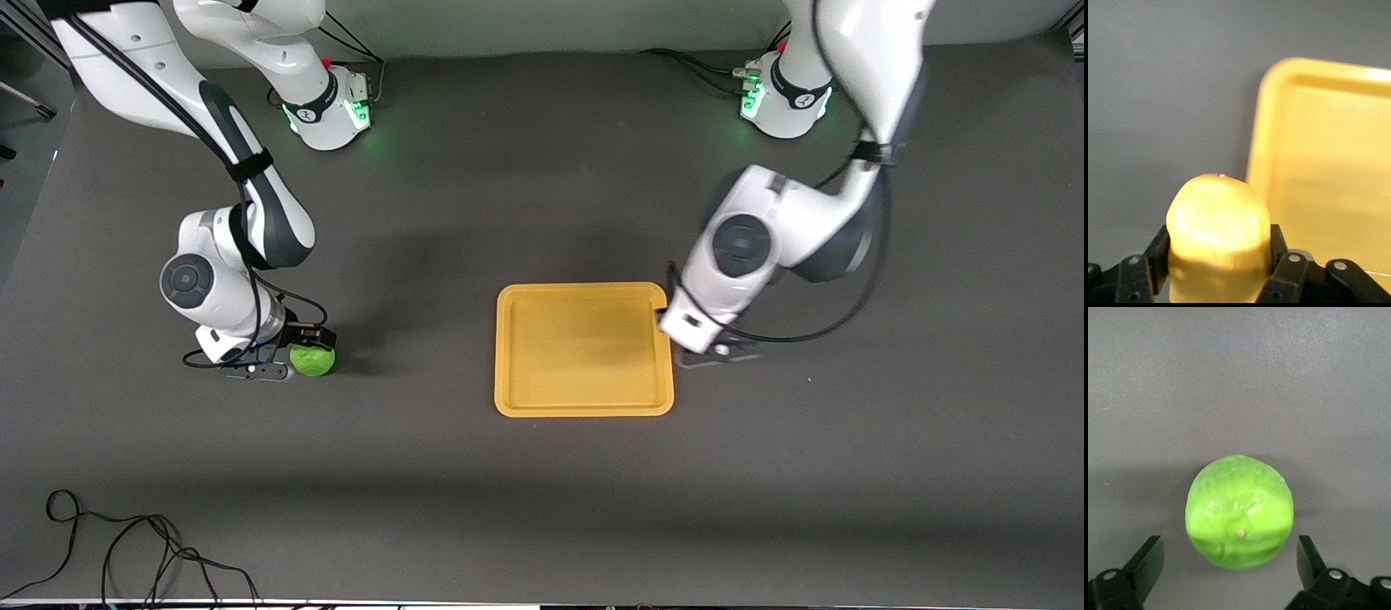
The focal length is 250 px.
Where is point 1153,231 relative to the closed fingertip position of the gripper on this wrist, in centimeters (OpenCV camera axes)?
(-10.1, 4.1, 15.3)

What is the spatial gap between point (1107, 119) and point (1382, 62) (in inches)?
12.58

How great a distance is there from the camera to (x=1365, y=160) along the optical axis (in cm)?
27.9

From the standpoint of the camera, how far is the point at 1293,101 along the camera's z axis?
272 mm

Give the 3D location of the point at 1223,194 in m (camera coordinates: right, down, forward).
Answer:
(-0.008, 0.022, 0.128)

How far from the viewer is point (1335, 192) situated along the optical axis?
0.288 meters

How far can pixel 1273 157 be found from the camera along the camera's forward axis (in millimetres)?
281

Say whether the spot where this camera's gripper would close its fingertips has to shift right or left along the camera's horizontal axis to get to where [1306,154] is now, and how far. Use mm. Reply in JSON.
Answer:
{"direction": "right", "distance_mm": 89}

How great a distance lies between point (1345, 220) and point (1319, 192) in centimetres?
4.8

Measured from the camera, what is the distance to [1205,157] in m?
0.293

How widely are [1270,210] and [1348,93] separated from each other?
0.160 m

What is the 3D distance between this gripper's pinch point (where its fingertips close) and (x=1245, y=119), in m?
0.157

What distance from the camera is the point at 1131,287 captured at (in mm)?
87

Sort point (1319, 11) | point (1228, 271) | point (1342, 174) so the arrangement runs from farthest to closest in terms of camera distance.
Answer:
point (1342, 174)
point (1319, 11)
point (1228, 271)

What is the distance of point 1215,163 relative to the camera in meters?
0.294

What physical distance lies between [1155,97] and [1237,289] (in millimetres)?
231

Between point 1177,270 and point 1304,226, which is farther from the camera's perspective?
point 1304,226

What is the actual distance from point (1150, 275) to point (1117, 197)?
0.234 m

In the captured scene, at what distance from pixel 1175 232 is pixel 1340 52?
24.7 centimetres

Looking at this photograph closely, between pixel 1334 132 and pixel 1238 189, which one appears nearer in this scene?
pixel 1238 189

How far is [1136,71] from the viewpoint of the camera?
279mm

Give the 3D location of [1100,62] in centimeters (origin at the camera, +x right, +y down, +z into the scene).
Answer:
(-16.1, -10.3, 28.0)

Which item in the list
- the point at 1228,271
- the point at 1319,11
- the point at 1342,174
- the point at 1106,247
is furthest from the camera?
the point at 1106,247

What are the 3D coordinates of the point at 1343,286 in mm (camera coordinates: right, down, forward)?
(40, 52, 94)

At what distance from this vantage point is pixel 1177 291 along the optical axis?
0.419ft

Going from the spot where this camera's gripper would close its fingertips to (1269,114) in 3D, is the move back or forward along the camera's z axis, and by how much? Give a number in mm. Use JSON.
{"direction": "forward", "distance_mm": 91}

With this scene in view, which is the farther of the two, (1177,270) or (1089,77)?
(1089,77)
